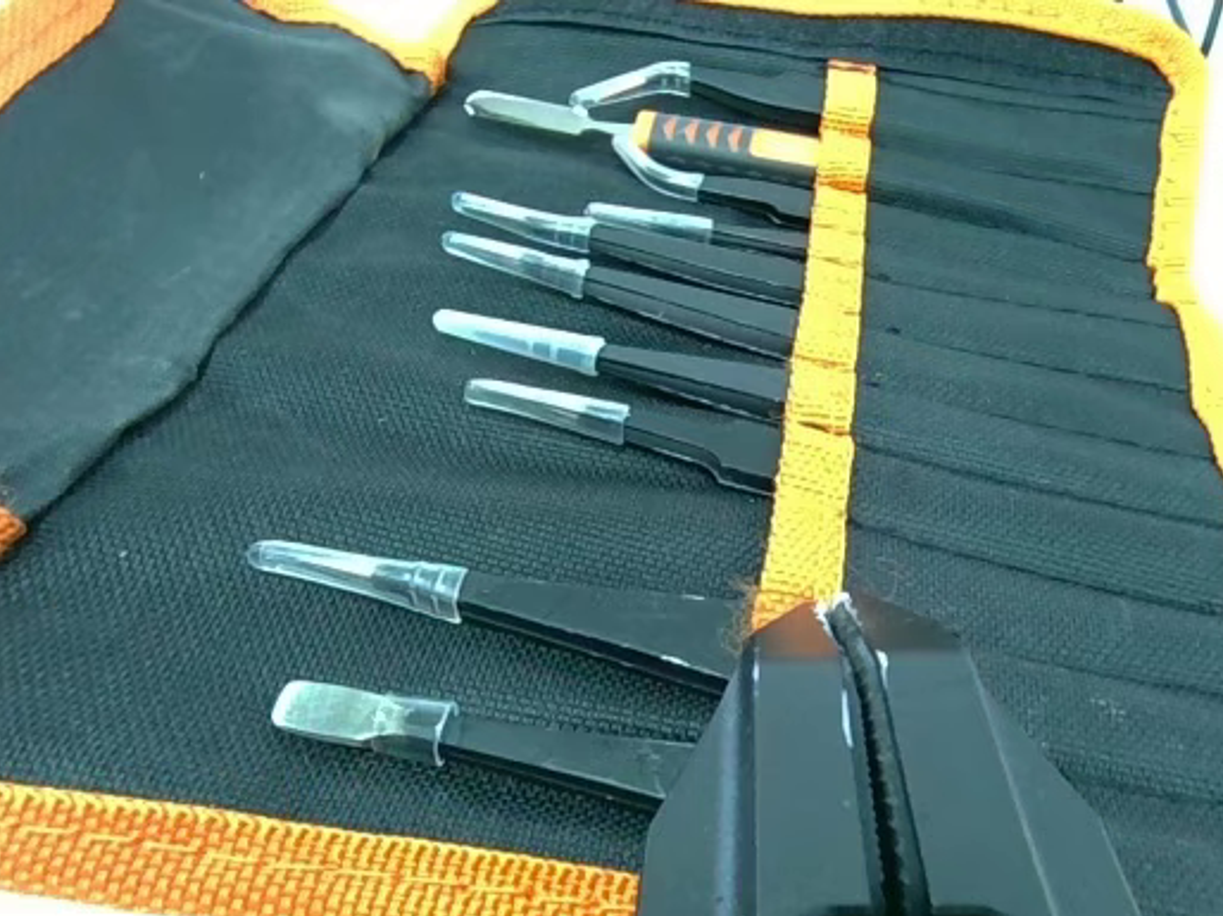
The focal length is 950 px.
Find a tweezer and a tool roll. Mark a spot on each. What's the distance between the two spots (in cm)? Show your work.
Tweezer: pixel (745, 322), depth ≈ 14.5 cm
Tool roll: pixel (1019, 462), depth ≈ 13.0 cm
Offset across the image ≈ 4.4 cm
Depth offset = 14.5 − 13.0 = 1.5 cm
Distance = √(offset across the image² + depth offset²) = √(4.4² + 1.5²) = 4.6 cm
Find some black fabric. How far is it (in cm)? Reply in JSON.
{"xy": [167, 160], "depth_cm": 15.8}
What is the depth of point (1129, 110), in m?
0.20
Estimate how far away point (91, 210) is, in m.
0.15
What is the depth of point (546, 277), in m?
0.15
